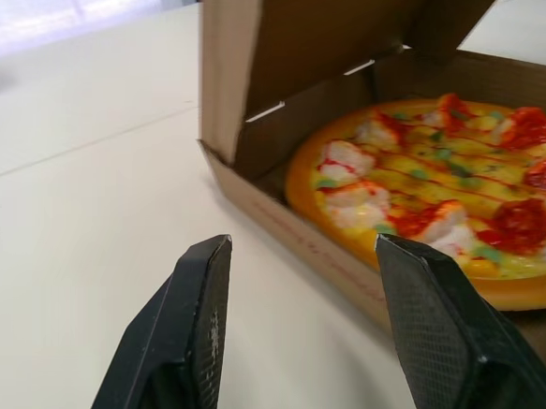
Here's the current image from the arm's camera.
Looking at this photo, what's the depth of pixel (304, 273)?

19.0 centimetres, roughly.

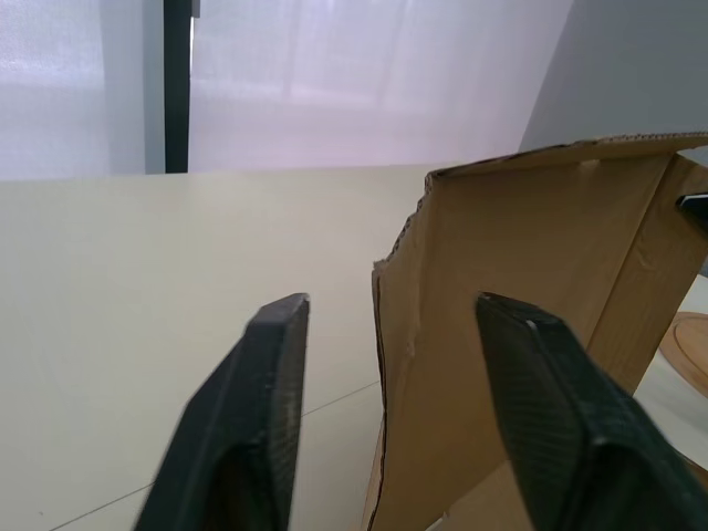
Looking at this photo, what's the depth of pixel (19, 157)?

61.5 centimetres, roughly.

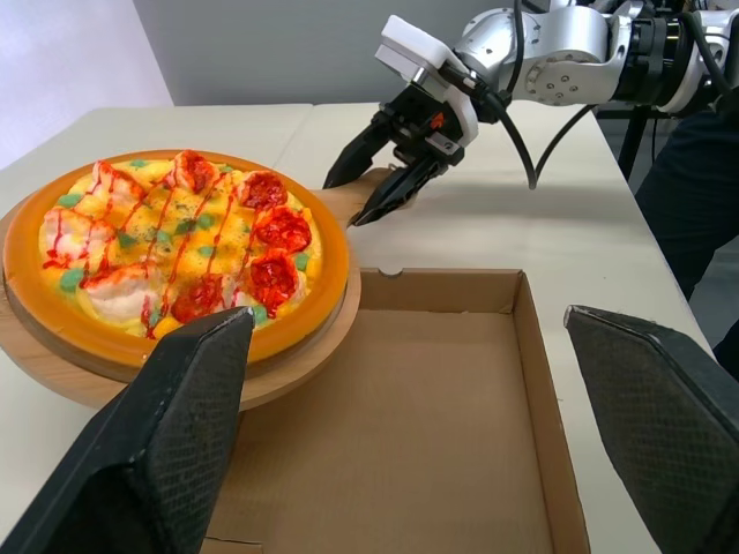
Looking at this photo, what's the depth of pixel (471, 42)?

32.4 centimetres, roughly.

